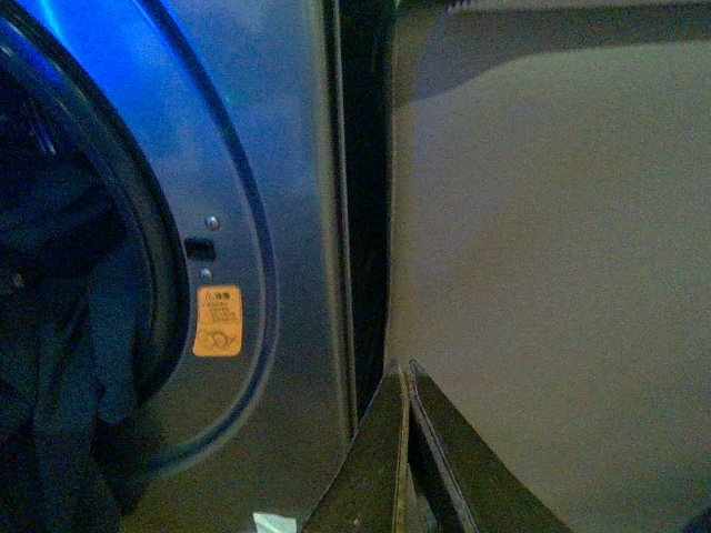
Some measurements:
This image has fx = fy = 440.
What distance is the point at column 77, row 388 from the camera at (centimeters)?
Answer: 34.7 centimetres, roughly.
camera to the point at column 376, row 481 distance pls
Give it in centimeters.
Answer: It's about 6.5 centimetres away.
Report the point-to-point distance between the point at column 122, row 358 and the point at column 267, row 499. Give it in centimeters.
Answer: I get 18.0 centimetres.
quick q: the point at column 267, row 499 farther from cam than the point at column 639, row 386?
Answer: yes
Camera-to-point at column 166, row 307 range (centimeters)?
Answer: Approximately 30.9 centimetres.
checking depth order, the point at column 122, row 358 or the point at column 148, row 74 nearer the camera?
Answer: The point at column 148, row 74 is the nearer one.
